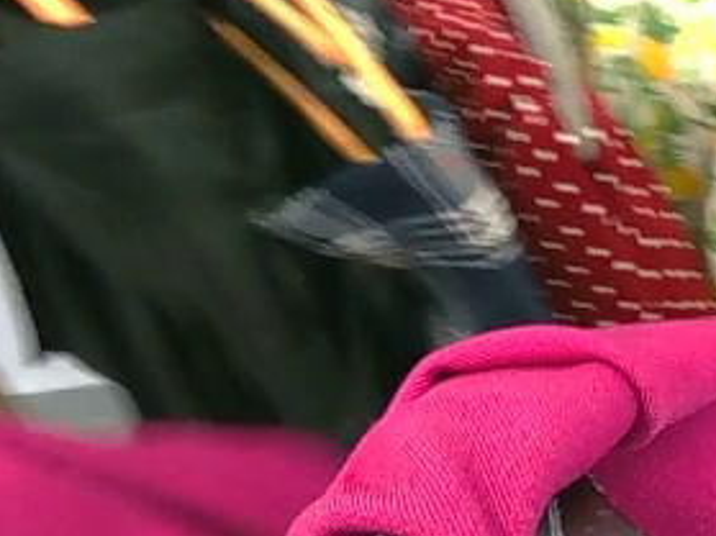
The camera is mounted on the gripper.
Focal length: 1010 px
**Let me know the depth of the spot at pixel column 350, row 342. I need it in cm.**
42.4

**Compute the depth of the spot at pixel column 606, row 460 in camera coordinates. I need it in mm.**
121

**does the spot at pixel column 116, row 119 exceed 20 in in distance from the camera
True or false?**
false

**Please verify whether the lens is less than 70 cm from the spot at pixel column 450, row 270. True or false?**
true

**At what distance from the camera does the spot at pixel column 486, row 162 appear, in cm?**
35.3

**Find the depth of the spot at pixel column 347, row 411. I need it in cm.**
42.3

